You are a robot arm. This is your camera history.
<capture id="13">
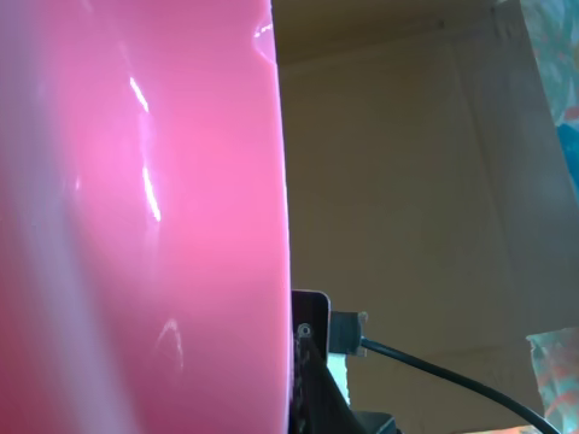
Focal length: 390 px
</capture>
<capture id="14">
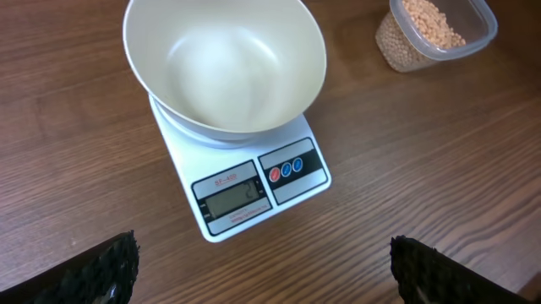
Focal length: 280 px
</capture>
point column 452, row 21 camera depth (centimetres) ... 42
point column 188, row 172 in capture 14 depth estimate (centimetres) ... 26
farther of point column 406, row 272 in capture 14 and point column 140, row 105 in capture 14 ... point column 140, row 105 in capture 14
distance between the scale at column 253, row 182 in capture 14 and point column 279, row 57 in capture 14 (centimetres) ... 14
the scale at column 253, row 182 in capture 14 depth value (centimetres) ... 28
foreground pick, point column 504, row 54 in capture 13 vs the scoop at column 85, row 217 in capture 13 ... scoop at column 85, row 217 in capture 13
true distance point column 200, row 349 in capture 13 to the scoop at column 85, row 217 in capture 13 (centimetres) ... 3
